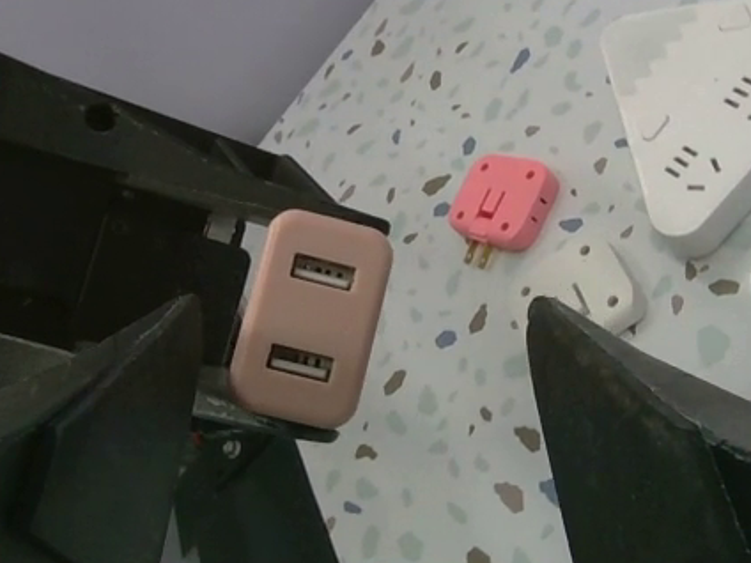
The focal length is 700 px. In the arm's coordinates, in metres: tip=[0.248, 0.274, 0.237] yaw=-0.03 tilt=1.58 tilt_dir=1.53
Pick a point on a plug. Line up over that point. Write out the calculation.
Plug: pixel (312, 317)
Spot straight below the gripper: (363, 312)
Error right in the picture ~ 0.002 m
Error up in the picture ~ -0.010 m
Picture right, in the arm's axes = (cos(yaw), sin(yaw)) = (cos(-0.03), sin(-0.03)) = (1.000, -0.030)
Picture up, in the arm's axes = (-sin(yaw), cos(yaw)) = (0.030, 1.000)
Move = error right * picture right + error up * picture up = 0.002 * (1.000, -0.030) + (-0.010) * (0.030, 1.000) = (0.002, -0.010) m
Target = tip + move = (0.248, 0.274) + (0.002, -0.010) = (0.250, 0.264) m
Length of the move = sqrt(0.002**2 + (-0.010)**2) = 0.010 m
Lined up before moving (within 0.02 m)? 0.010 < 0.02, so yes
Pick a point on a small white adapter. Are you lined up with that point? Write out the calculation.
Small white adapter: pixel (590, 280)
Spot straight below the gripper: (363, 312)
Error right in the picture ~ -0.031 m, ignoring height (the point only appears right of the landing spot because of the viewpoint)
Error up in the picture ~ 0.130 m
Picture right, in the arm's axes = (cos(yaw), sin(yaw)) = (cos(-0.03), sin(-0.03)) = (1.000, -0.030)
Picture up, in the arm's axes = (-sin(yaw), cos(yaw)) = (0.030, 1.000)
Move = error right * picture right + error up * picture up = -0.031 * (1.000, -0.030) + 0.130 * (0.030, 1.000) = (-0.027, 0.131) m
Target = tip + move = (0.248, 0.274) + (-0.027, 0.131) = (0.221, 0.405) m
Length of the move = sqrt((-0.027)**2 + 0.131**2) = 0.134 m
Lined up (within 0.02 m)? 0.134 >= 0.02, so no
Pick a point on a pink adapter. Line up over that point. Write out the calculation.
Pink adapter: pixel (502, 193)
Spot straight below the gripper: (363, 312)
Error right in the picture ~ -0.071 m, ignoring height (the point only appears right of the landing spot because of the viewpoint)
Error up in the picture ~ 0.214 m
Picture right, in the arm's axes = (cos(yaw), sin(yaw)) = (cos(-0.03), sin(-0.03)) = (1.000, -0.030)
Picture up, in the arm's axes = (-sin(yaw), cos(yaw)) = (0.030, 1.000)
Move = error right * picture right + error up * picture up = -0.071 * (1.000, -0.030) + 0.214 * (0.030, 1.000) = (-0.065, 0.216) m
Target = tip + move = (0.248, 0.274) + (-0.065, 0.216) = (0.183, 0.490) m
Length of the move = sqrt((-0.065)**2 + 0.216**2) = 0.226 m
Lined up before moving (within 0.02 m)? 0.226 >= 0.02, so no
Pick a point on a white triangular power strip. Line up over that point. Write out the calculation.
White triangular power strip: pixel (746, 94)
Spot straight below the gripper: (363, 312)
Error right in the picture ~ 0.073 m
Error up in the picture ~ 0.174 m
Picture right, in the arm's axes = (cos(yaw), sin(yaw)) = (cos(-0.03), sin(-0.03)) = (1.000, -0.030)
Picture up, in the arm's axes = (-sin(yaw), cos(yaw)) = (0.030, 1.000)
Move = error right * picture right + error up * picture up = 0.073 * (1.000, -0.030) + 0.174 * (0.030, 1.000) = (0.078, 0.172) m
Target = tip + move = (0.248, 0.274) + (0.078, 0.172) = (0.326, 0.446) m
Length of the move = sqrt(0.078**2 + 0.172**2) = 0.189 m
Lined up before moving (within 0.02 m)? 0.189 >= 0.02, so no
